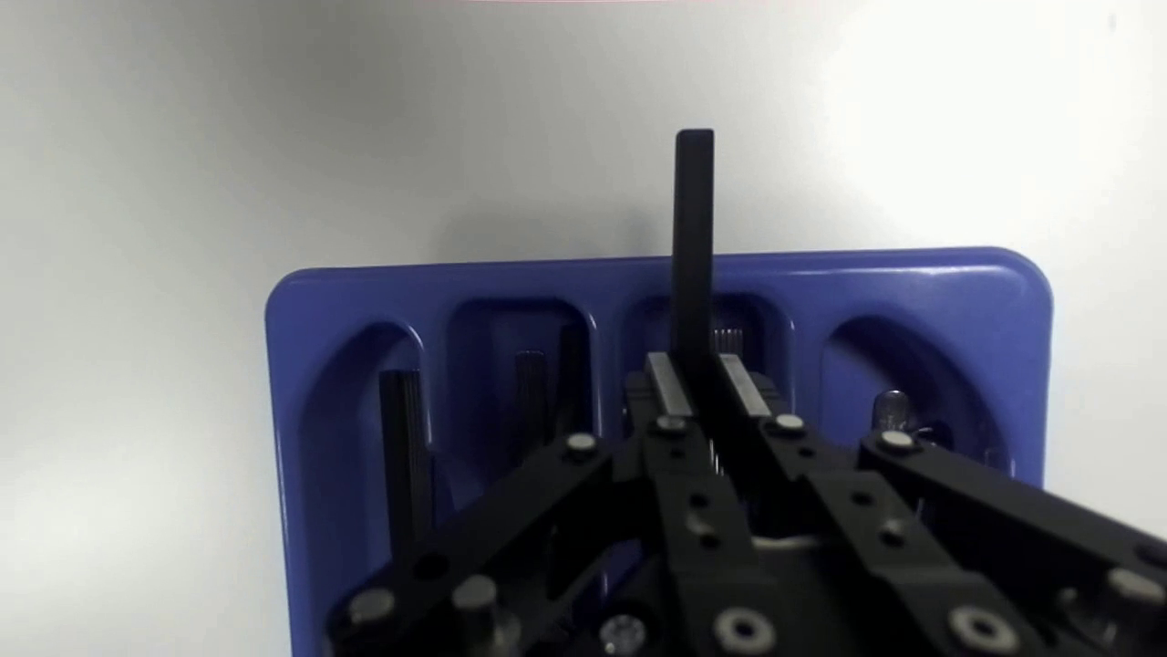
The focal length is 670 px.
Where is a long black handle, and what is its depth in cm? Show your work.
Position in the image: (695, 210)
Endpoints: (692, 373), (693, 129)
Span in the image = sqrt((693 - 692)**2 + (373 - 129)**2) = 244 px
Physical span ~ 6.2 cm
Distance = focal length * physical span / span in the image = 670 * 6.2 / 244 = 17.0 cm
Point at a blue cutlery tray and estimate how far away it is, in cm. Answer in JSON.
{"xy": [547, 278], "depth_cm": 23.8}
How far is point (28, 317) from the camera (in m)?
0.35
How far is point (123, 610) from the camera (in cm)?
35.7
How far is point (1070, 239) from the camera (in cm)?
24.8
